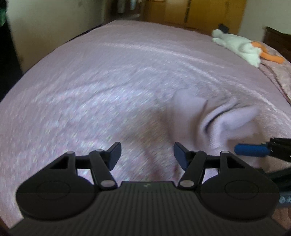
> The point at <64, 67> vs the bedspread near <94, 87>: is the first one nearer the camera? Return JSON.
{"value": false}
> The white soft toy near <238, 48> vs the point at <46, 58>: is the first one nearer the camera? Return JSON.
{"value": false}
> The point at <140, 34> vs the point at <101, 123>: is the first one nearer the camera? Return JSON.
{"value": false}
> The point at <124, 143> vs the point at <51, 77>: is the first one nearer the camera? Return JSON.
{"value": true}
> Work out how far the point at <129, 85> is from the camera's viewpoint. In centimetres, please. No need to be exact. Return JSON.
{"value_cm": 35}
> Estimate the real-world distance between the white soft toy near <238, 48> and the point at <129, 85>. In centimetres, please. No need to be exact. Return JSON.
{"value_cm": 106}
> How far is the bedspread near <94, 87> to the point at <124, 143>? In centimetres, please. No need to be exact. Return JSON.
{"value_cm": 18}
